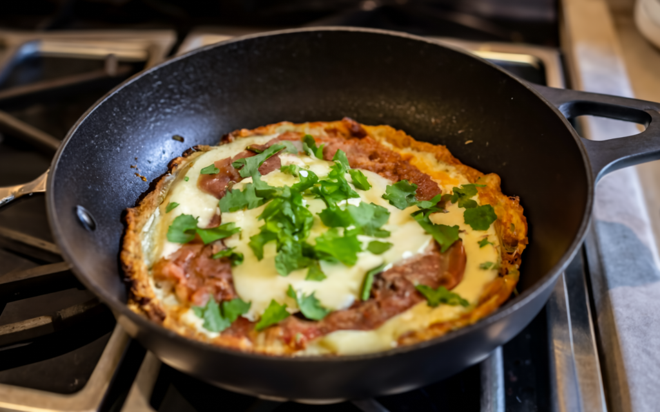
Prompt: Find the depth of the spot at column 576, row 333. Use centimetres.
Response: about 33.3 cm

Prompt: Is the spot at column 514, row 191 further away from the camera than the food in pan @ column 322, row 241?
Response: yes

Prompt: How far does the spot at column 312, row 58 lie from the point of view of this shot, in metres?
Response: about 0.431 m

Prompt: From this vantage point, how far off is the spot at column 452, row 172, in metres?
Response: about 0.390 m

